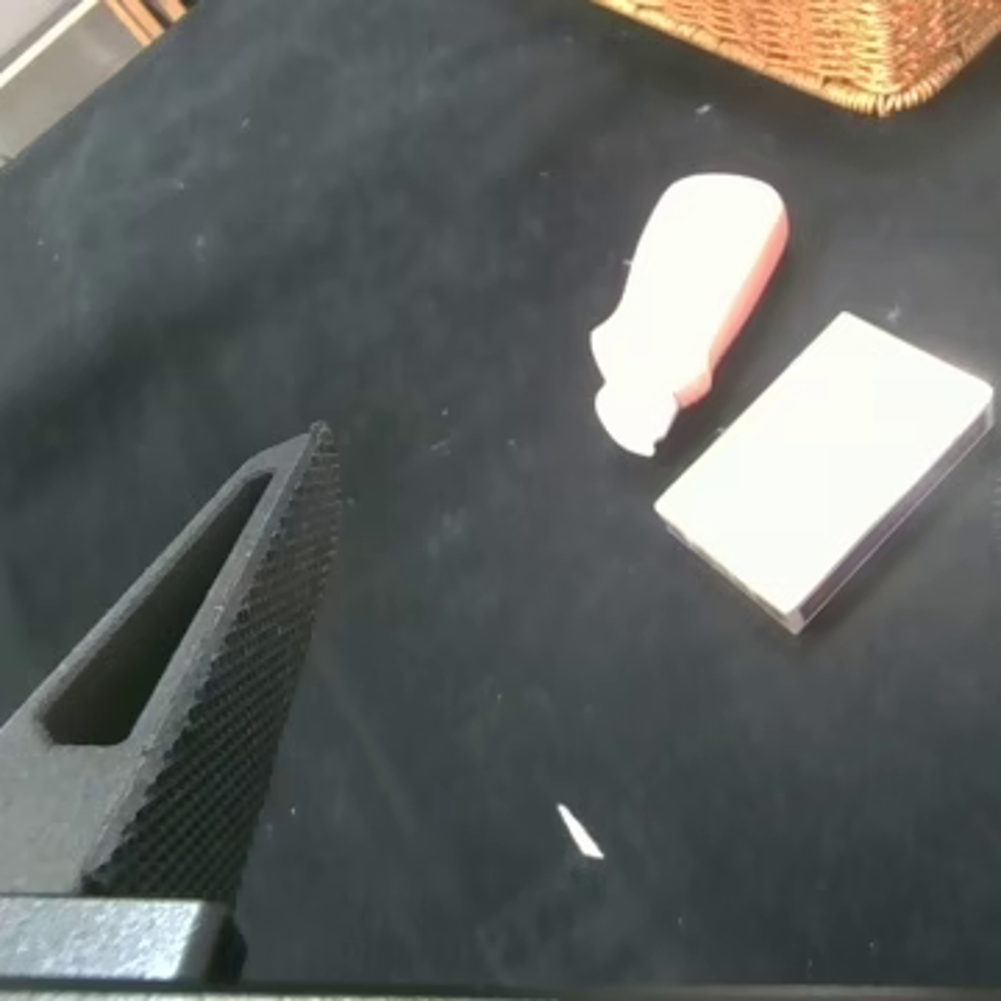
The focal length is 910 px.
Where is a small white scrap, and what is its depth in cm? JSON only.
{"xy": [579, 832], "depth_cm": 27.8}
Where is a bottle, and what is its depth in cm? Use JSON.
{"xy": [713, 234], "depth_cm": 33.7}
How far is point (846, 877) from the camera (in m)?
0.243
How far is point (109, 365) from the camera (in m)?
0.497
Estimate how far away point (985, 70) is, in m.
0.362
